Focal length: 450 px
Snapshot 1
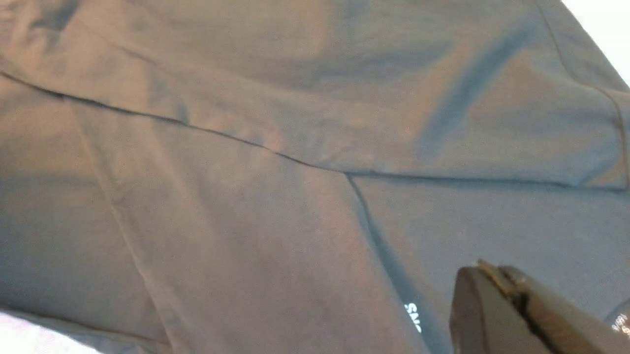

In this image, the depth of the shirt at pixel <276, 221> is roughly 34.8 cm.
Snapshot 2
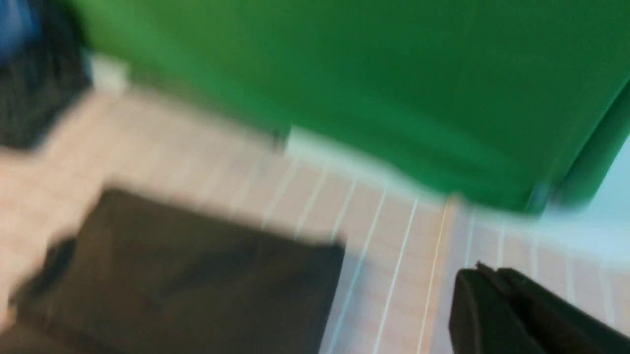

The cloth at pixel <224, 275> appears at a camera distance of 54.3 cm.
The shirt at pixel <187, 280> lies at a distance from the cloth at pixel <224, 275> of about 4.2 cm.
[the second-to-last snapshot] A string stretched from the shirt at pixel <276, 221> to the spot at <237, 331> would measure 9.1 cm.
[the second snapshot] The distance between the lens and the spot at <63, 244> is 55.5 cm.
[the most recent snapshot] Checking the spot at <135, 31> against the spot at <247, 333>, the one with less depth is the spot at <247, 333>.
